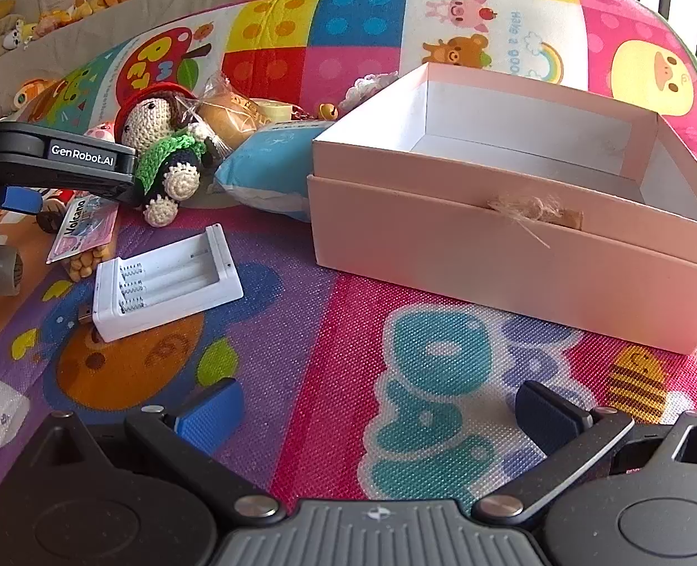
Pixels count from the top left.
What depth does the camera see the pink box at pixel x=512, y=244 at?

about 158 mm

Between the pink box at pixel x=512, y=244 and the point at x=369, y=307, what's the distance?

about 71 mm

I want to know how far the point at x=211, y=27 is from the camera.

about 421 mm

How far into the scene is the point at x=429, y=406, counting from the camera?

about 151 mm

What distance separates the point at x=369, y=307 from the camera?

about 192 mm

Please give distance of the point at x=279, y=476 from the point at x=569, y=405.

about 97 mm

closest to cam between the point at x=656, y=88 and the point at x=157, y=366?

the point at x=157, y=366

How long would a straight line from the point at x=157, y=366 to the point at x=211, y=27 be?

about 439 mm

